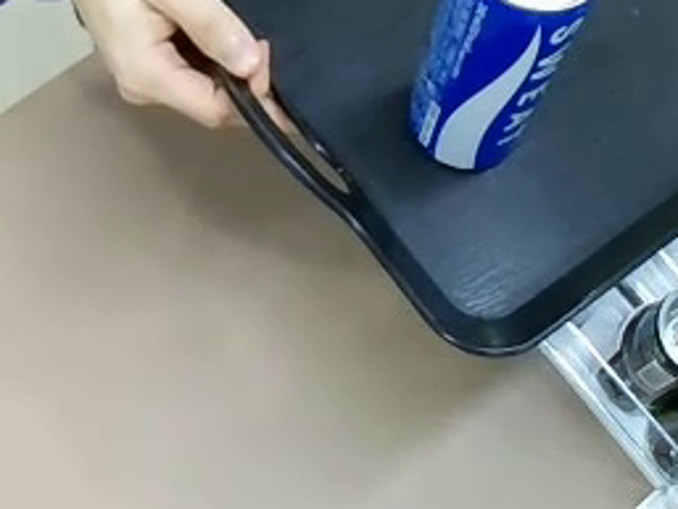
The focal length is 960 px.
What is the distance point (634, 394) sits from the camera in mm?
518

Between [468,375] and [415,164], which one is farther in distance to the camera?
[468,375]

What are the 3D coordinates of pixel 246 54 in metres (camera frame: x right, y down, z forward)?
(-0.044, -0.094, 0.443)

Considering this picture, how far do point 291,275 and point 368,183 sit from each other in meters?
0.120

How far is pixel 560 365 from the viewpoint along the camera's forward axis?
22.79 inches

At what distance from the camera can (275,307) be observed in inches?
23.18

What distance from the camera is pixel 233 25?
44.1cm

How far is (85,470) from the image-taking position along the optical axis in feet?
1.806

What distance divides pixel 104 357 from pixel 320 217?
161mm

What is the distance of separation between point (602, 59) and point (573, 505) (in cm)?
27.0

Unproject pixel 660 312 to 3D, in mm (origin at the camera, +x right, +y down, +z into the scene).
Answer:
(165, 28, 472)

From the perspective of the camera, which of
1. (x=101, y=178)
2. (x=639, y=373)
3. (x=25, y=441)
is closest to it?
(x=639, y=373)

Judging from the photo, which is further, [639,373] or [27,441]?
[27,441]

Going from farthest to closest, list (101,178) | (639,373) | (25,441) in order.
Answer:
(101,178) > (25,441) > (639,373)

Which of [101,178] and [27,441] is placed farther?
[101,178]

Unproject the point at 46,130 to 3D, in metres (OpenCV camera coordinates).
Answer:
(-0.197, -0.085, 0.620)

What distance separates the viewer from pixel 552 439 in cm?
57.1

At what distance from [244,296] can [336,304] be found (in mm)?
57

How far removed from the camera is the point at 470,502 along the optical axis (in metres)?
0.556

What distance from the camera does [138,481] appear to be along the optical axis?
0.550m

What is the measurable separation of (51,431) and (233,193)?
187mm

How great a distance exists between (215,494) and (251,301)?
12.0cm

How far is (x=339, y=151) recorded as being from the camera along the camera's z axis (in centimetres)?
50.0
